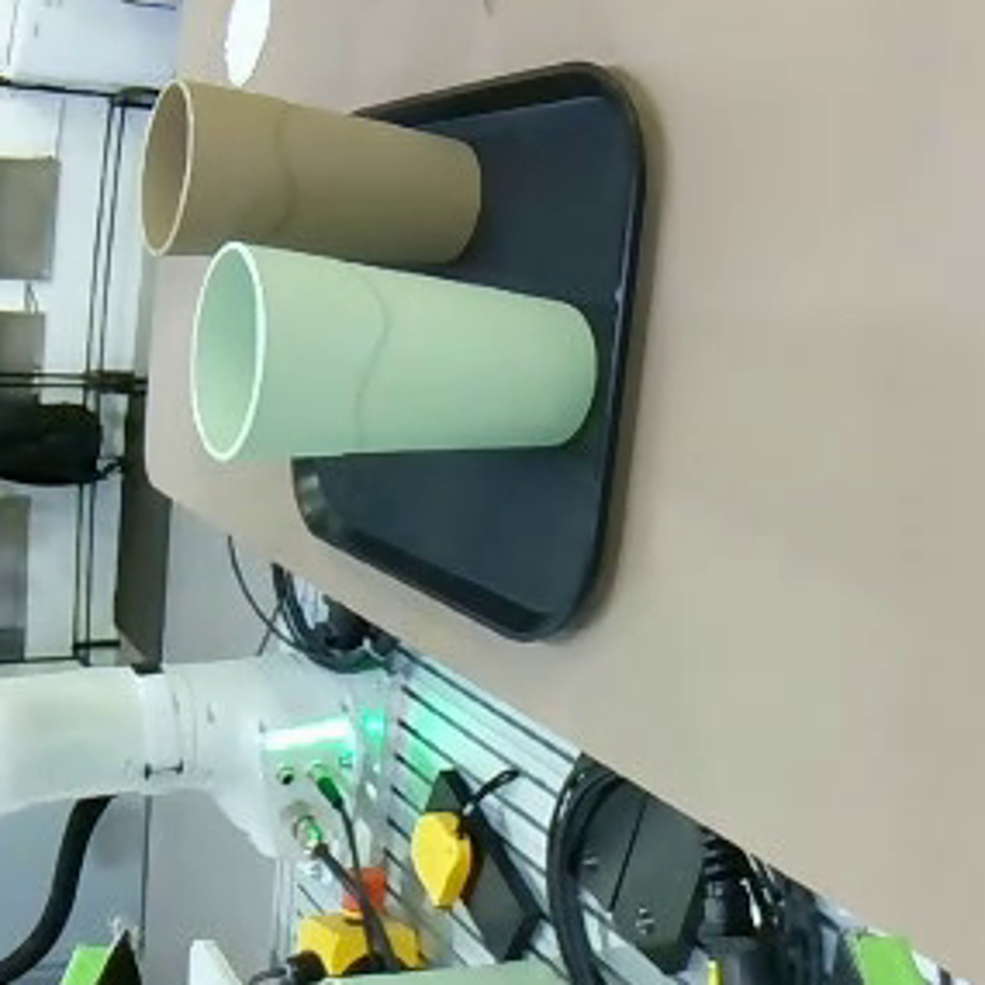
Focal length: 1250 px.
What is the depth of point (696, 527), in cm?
48.3
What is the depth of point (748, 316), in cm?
45.2
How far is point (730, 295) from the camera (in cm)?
45.9
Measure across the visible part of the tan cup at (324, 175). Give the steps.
True span ≈ 16.8 cm
Edge pixels: (146, 166), (478, 184)
Span in the image = √((478 - 146)² + (184 - 166)²) = 332 px
